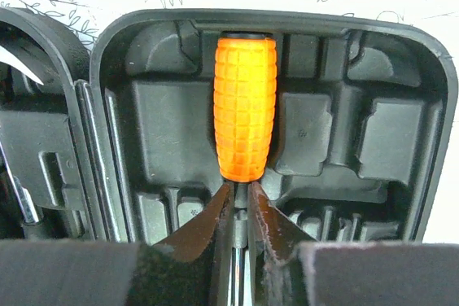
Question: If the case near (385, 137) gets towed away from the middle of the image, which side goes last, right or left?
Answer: left

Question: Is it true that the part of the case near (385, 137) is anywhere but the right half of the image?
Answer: no

